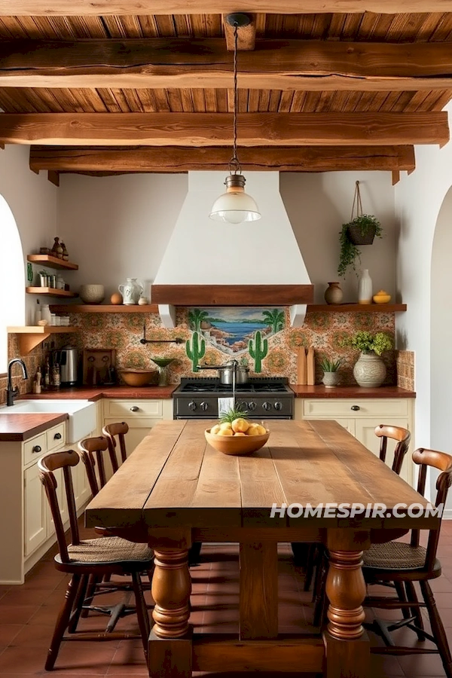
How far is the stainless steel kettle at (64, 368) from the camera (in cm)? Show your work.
Endpoints: (66, 346), (66, 386)
True size ≈ 36.4 cm
Size in the image = 386 − 346 = 40 px
Focal length ≈ 630 px
Distance = focal length × true size / size in the image = 630 × 36.4 / 40 = 573.3 cm
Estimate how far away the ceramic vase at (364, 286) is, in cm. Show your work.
Endpoints: (365, 269), (365, 304)
True size ≈ 31.2 cm
Size in the image = 304 − 269 = 35 px
Distance = focal length × true size / size in the image = 630 × 31.2 / 35 = 561.6 cm
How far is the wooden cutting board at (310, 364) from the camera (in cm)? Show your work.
Endpoints: (310, 347), (311, 385)
True size ≈ 35.0 cm
Size in the image = √((311 − 310)² + (385 − 347)²) = 38 px
Distance = focal length × true size / size in the image = 630 × 35.0 / 38 = 580.3 cm
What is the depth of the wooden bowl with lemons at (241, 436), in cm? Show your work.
Endpoints: (204, 435), (269, 435)
True size ≈ 29.3 cm
Size in the image = 269 − 204 = 65 px
Distance = focal length × true size / size in the image = 630 × 29.3 / 65 = 284.0 cm
